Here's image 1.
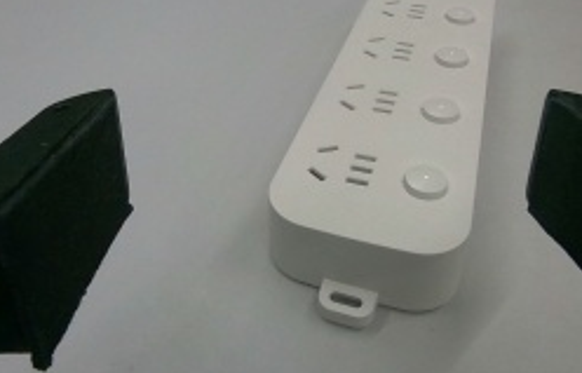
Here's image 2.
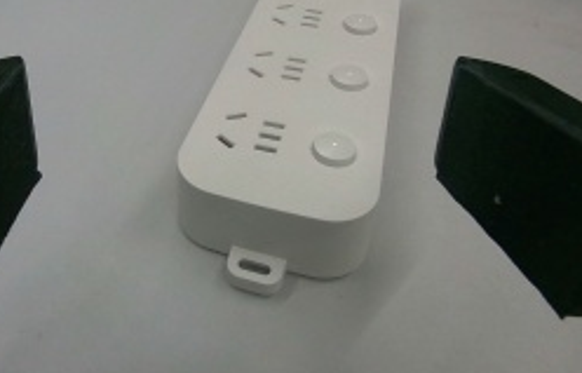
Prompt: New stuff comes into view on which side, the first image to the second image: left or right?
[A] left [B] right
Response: [B] right

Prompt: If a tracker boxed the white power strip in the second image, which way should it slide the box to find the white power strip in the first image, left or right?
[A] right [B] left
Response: [A] right

